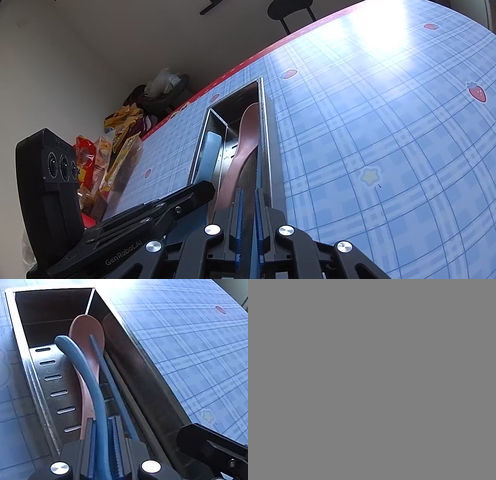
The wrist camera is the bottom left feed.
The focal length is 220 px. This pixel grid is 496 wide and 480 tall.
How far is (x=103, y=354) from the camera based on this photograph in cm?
21.1

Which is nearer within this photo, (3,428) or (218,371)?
(3,428)

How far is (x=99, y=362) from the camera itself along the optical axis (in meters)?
0.198

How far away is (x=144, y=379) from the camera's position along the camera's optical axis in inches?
7.05

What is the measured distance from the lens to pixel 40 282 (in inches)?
10.24

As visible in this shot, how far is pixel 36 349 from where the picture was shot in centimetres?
19.4

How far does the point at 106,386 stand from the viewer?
0.194 metres

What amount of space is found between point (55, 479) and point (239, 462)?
91 millimetres

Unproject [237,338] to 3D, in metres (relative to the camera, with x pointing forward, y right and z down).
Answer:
(0.361, 0.206, -0.071)

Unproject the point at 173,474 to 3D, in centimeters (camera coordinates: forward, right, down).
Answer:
(7.7, 1.9, 3.5)

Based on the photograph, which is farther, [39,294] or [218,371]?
[218,371]

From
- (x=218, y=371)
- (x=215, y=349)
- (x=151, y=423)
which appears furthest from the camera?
(x=215, y=349)

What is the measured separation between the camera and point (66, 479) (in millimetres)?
73

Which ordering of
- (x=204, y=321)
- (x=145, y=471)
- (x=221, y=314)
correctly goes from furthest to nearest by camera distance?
(x=221, y=314), (x=204, y=321), (x=145, y=471)

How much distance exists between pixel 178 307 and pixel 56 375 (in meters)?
0.242

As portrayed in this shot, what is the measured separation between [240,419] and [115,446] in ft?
0.666

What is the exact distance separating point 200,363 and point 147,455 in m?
0.209

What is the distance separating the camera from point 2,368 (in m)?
0.169

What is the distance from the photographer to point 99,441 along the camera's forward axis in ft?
0.374

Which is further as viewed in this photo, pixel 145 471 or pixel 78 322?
pixel 78 322

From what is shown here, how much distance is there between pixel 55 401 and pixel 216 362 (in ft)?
0.711

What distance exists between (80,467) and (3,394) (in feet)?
0.360

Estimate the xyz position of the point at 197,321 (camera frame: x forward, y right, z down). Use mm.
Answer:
(338, 120, -92)
